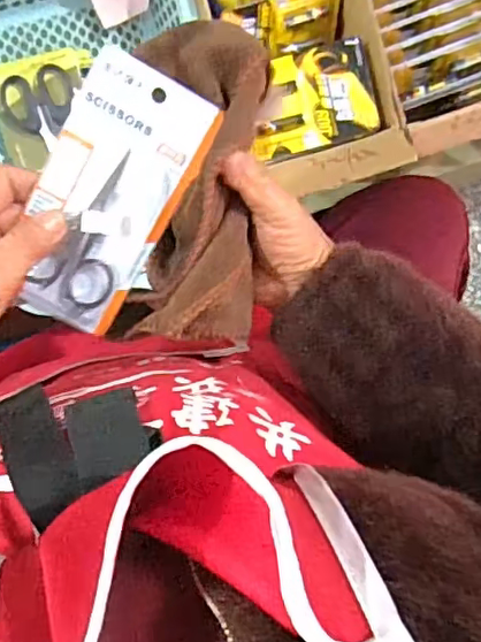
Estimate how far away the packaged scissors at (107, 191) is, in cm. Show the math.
Opposite edges: (166, 74), (34, 315)
Real size across the view ≈ 15.4 cm
Size in the image = √((166 - 34)² + (315 - 74)²) = 275 px
Focal length ≈ 660 px
Distance = focal length × real size / size in the image = 660 × 15.4 / 275 = 37.0 cm
